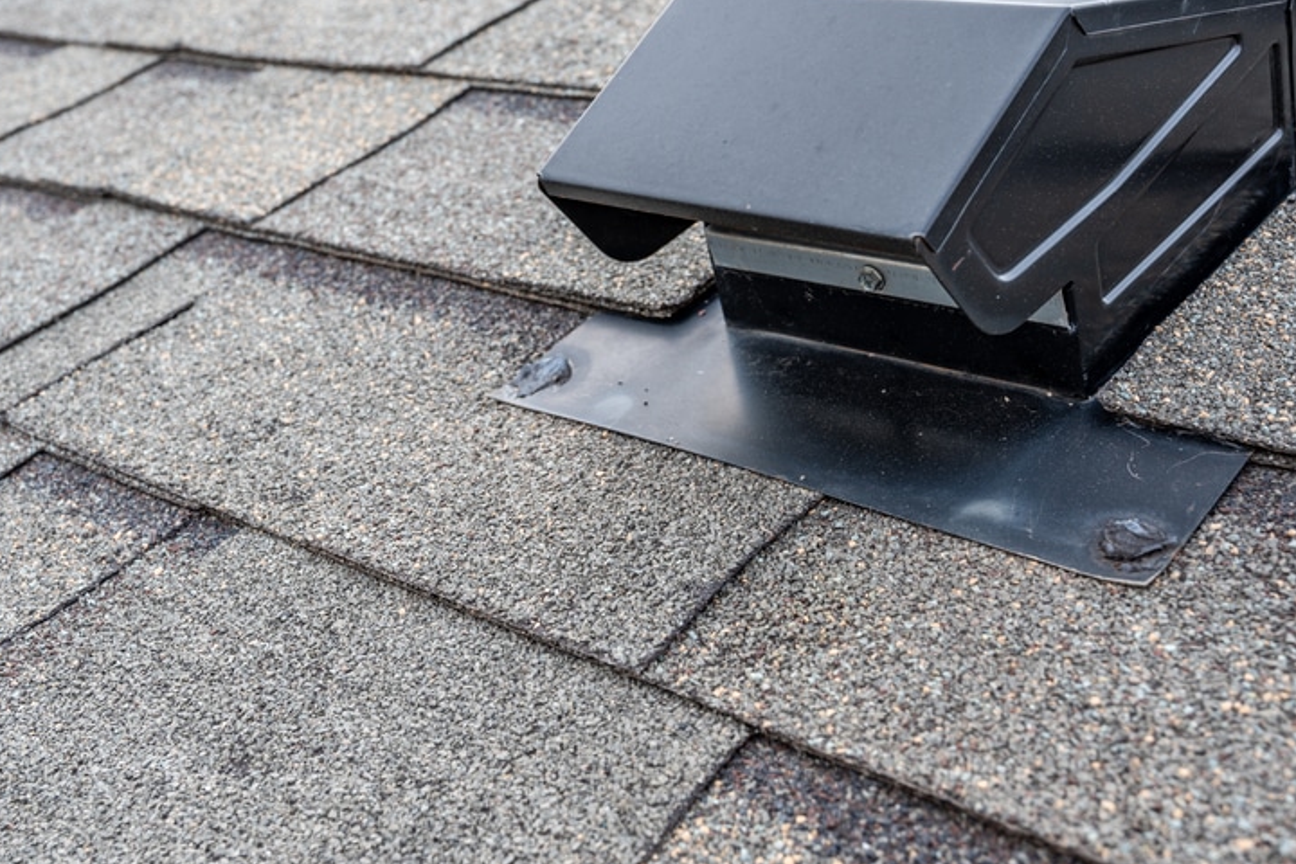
Distance of the metal flashing plate from the lens?
A: 812mm B: 405mm C: 1627mm D: 3260mm
Answer:
A
